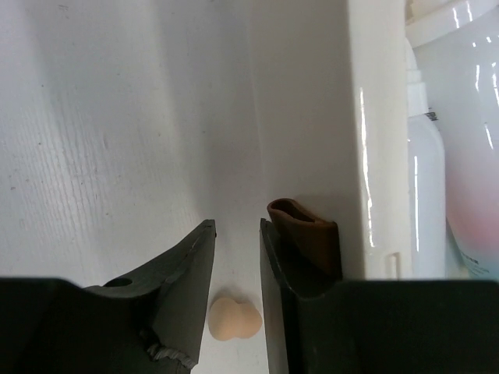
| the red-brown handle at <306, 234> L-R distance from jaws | 2.4 centimetres to the right. |
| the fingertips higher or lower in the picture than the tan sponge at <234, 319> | Higher. |
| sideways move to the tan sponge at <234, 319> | 0.8 centimetres to the left. |
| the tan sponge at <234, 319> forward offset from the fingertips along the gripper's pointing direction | 0.7 centimetres. |
